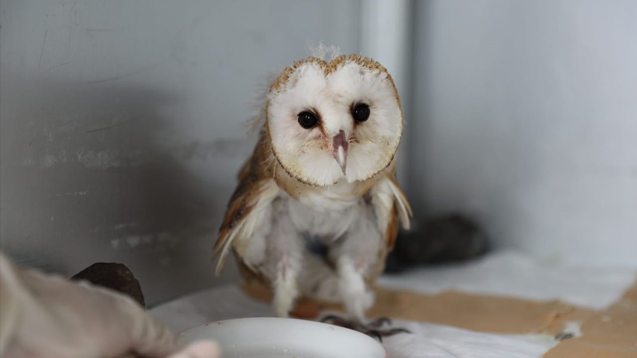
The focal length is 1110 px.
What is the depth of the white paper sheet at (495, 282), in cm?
84.8
